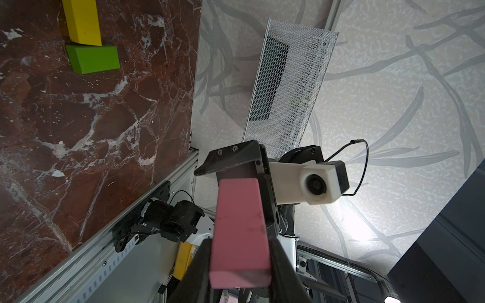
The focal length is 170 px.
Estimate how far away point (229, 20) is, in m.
0.56
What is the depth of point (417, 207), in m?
0.64
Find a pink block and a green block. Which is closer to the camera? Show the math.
Pink block: at (240, 254), depth ≈ 8.3 cm
Green block: at (91, 59), depth ≈ 23.3 cm
Depths: 8.3 < 23.3
Closer: pink block
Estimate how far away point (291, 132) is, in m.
0.60
